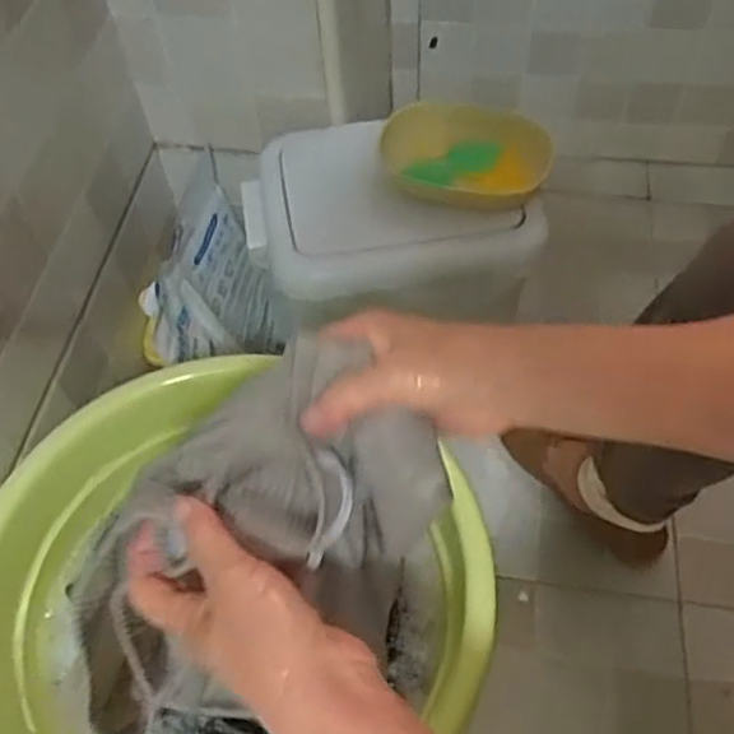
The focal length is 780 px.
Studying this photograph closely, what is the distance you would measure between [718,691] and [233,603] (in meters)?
0.640

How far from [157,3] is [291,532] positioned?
0.518 meters

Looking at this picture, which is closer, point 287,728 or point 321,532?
point 287,728

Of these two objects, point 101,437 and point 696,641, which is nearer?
point 101,437

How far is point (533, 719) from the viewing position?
2.494 ft

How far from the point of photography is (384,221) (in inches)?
27.05

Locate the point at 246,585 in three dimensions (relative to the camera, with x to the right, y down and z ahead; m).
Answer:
(-0.053, 0.096, 0.341)

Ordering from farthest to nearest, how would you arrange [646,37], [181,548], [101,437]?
[646,37]
[101,437]
[181,548]

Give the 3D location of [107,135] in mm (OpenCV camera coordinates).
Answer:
(-229, -204, 687)

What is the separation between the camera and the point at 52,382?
66.1 cm

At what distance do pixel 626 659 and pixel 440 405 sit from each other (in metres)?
0.539

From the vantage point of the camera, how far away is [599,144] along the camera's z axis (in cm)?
119.2

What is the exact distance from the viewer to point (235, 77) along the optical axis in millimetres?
743

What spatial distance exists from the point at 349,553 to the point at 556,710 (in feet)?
1.417

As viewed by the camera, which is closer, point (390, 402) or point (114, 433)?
point (390, 402)

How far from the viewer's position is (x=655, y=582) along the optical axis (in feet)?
2.782

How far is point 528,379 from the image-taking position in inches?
15.01

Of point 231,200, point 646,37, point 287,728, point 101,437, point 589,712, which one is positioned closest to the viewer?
point 287,728

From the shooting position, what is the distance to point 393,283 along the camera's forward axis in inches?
26.11

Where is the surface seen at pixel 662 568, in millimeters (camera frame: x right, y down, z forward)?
(324, 222, 855)

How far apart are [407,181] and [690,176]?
0.736m

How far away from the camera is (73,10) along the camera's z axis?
618 millimetres

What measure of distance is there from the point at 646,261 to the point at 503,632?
546 mm
